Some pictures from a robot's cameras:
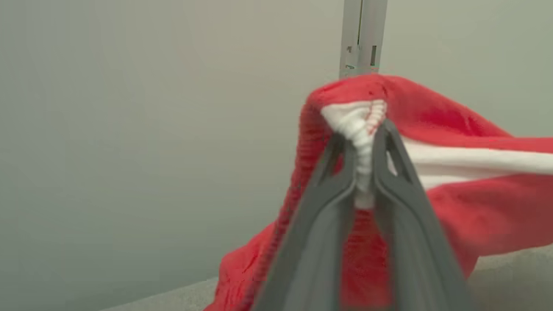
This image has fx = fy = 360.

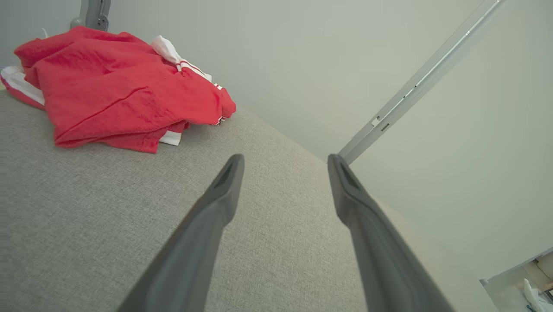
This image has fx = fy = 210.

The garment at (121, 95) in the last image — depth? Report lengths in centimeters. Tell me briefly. Estimated at 21.7 centimeters.
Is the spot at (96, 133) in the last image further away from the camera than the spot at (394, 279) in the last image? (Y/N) Y
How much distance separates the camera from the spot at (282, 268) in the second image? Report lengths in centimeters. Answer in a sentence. I'd estimate 24.1 centimeters.
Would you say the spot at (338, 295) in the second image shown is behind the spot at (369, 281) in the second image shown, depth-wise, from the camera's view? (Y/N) Y
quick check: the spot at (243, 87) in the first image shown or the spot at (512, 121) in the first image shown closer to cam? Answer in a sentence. The spot at (243, 87) in the first image shown is closer to the camera.
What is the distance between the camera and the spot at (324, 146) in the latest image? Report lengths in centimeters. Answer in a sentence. The depth is 83.8 centimeters.
